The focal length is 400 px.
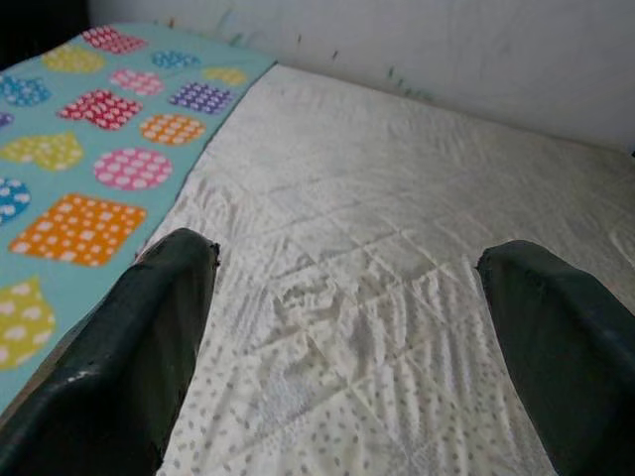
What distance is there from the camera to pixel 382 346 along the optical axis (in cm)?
53.4

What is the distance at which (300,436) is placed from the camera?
42.4 centimetres

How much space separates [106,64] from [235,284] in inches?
29.17

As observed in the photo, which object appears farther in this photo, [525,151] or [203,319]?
[525,151]

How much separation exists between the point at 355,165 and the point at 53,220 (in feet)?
1.870

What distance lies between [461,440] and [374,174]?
0.554 meters

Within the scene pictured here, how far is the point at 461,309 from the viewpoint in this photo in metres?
0.618

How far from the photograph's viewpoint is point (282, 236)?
2.166ft

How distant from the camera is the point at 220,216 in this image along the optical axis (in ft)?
2.187

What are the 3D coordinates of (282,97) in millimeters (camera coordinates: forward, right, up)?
(1073, -96, 360)

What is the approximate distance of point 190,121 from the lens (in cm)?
87.2

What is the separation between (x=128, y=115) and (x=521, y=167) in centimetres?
96.1

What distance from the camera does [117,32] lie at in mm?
1118

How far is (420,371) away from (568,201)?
2.325ft

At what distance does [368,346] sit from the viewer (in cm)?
53.0

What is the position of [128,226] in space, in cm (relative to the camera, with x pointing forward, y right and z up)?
(60.6, -28.5, 1.0)

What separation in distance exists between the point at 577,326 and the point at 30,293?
0.578 meters

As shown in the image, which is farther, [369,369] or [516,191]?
[516,191]

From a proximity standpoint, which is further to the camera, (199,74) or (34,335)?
(199,74)

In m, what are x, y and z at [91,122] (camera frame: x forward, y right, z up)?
(0.792, -0.444, 0.217)

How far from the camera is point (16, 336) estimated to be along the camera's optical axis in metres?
0.444

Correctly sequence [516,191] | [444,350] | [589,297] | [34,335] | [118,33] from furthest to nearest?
[118,33]
[516,191]
[444,350]
[34,335]
[589,297]

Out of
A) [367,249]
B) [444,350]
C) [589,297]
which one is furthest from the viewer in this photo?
[367,249]
